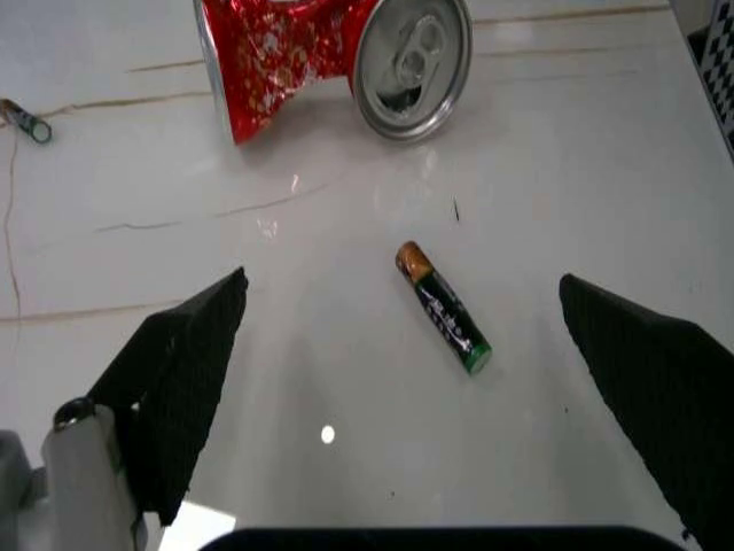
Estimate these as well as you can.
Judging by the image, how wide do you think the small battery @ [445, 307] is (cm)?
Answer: 1.1 cm
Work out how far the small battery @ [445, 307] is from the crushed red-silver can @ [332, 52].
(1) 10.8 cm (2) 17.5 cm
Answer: (1) 10.8 cm
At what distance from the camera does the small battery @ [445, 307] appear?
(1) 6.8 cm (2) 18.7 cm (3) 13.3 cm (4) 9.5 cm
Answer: (3) 13.3 cm
